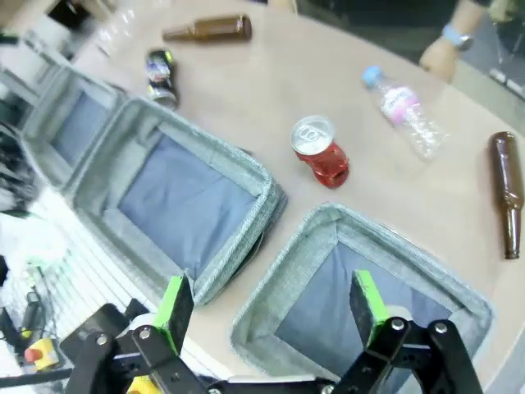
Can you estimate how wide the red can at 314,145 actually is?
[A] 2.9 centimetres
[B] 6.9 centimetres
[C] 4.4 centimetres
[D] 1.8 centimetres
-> C
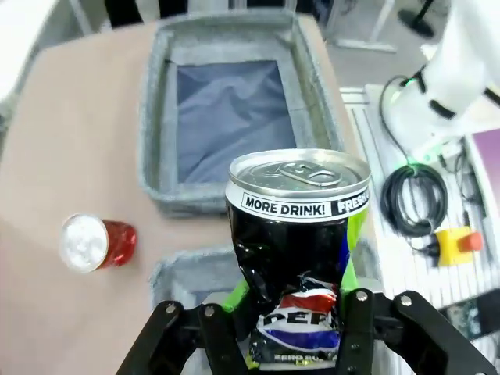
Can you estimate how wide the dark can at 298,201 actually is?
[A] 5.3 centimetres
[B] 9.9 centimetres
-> A
